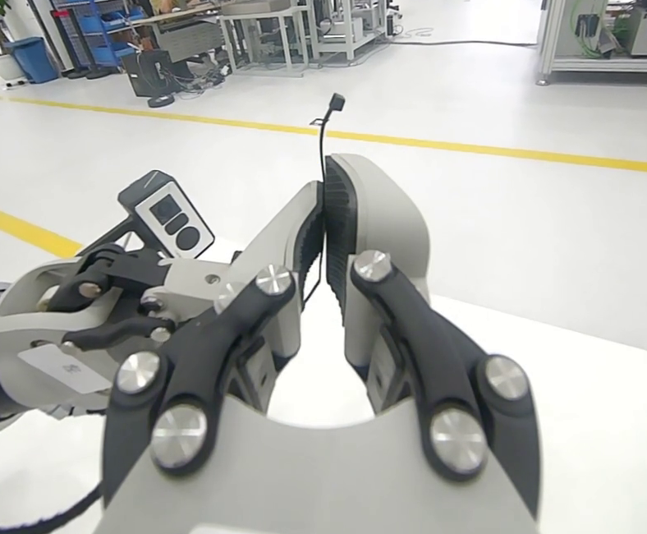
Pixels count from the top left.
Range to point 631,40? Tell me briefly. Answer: The estimated depth of point 631,40 from the camera is 2131 mm.
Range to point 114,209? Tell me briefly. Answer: The estimated depth of point 114,209 from the camera is 2022 mm.
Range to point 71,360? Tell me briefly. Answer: The estimated depth of point 71,360 from the camera is 173 mm.
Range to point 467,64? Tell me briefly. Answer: The estimated depth of point 467,64 from the camera is 3042 mm.
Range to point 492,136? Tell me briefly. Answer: The estimated depth of point 492,136 from the camera is 2096 mm.
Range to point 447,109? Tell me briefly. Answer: The estimated depth of point 447,109 from the camera is 2447 mm.
